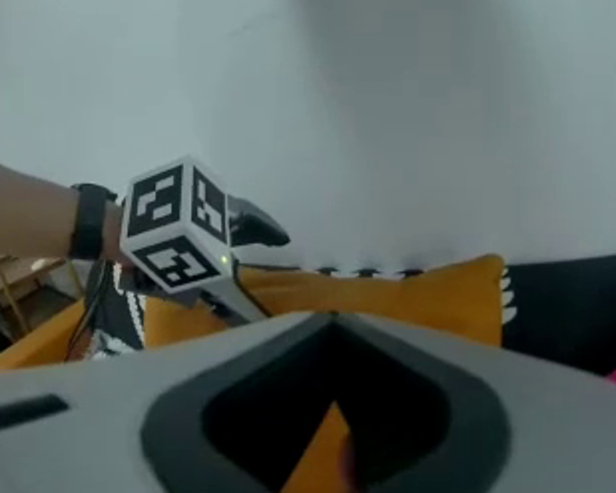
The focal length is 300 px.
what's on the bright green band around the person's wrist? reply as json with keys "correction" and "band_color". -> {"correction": "the band on the wrist isn't bright green, it's black", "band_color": "black"}
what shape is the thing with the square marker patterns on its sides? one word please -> cube
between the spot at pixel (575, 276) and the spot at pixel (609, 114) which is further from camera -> The spot at pixel (575, 276)
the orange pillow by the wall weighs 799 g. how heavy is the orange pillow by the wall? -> it weighs 799 g.
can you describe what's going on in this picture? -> an arm reaches in from the left, and near the hand is a cube covered in black and white markers. behind it are mustard-orange cushions and some black fabric with white trim, against a plain pale wall. part of a grey gripper fills the bottom of the view.
